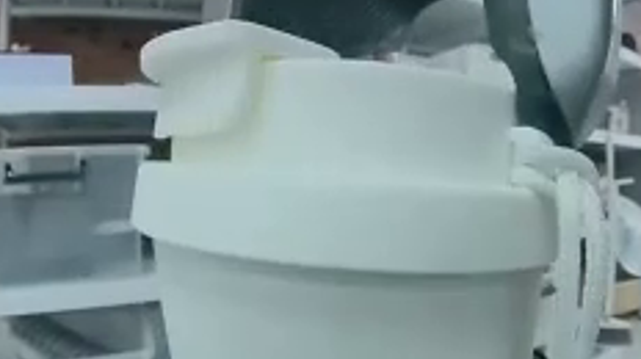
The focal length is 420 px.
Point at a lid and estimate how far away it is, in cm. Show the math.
Position in the image: (308, 158)
Opposite edges: (332, 265), (361, 62)
Apparent span = sqrt((361 - 332)^2 + (265 - 62)^2) = 205 px
Real span ≈ 3.1 cm
Distance from the camera = focal length * real span / apparent span = 420 * 3.1 / 205 = 6.4 cm
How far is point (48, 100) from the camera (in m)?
0.75
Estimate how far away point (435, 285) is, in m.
0.07
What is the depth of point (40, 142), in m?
1.18
